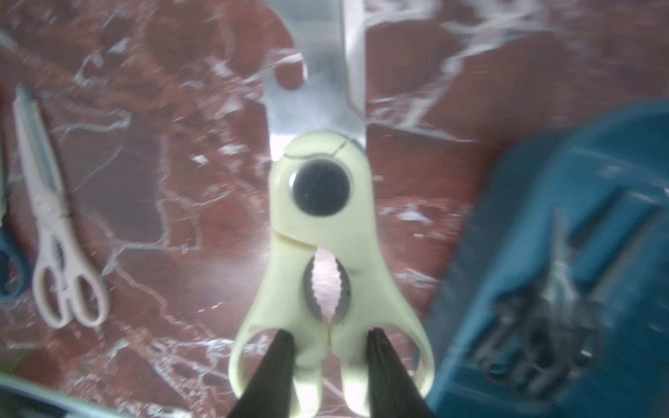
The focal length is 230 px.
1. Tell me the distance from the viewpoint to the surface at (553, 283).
18.3 centimetres
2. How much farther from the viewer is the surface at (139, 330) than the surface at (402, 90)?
7.0 centimetres
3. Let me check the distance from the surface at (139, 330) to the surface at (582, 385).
41.3 centimetres
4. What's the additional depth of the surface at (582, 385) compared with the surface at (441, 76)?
3.6 centimetres
